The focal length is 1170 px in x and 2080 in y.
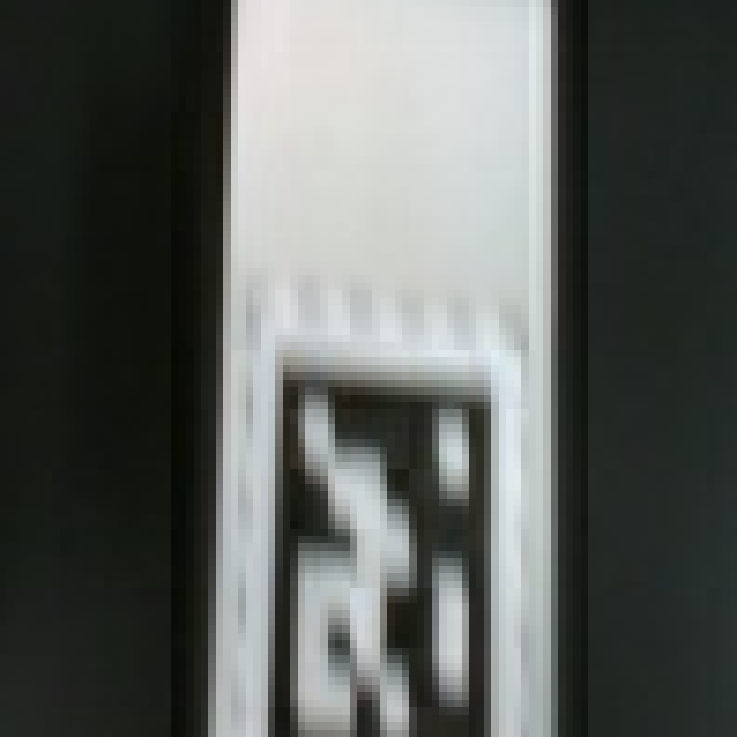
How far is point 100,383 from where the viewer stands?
0.133 metres

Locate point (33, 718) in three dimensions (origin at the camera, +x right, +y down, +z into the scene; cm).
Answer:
(-3.7, 2.1, 12.9)

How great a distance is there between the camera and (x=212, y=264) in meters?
0.136

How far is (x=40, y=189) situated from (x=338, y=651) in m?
0.053

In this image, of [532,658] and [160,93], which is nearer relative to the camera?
[532,658]

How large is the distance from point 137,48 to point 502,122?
4.9 centimetres

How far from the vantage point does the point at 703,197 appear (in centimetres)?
14.5

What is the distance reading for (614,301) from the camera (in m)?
0.142

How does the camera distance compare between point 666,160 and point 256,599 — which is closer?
point 256,599

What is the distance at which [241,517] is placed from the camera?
104 millimetres

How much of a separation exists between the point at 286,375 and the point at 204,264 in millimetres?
33

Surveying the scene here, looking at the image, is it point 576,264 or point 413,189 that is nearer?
point 413,189

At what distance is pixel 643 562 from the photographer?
139 mm

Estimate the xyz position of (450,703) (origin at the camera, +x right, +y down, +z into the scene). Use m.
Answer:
(0.007, 0.016, 0.104)

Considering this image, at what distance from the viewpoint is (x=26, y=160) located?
0.134 metres

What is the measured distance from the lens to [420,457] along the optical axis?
106 millimetres

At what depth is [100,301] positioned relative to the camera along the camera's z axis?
0.134 metres

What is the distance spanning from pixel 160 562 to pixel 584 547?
0.160 ft

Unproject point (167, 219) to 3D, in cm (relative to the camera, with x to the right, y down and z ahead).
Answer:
(-2.3, -1.0, 13.5)

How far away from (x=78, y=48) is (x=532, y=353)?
0.060m
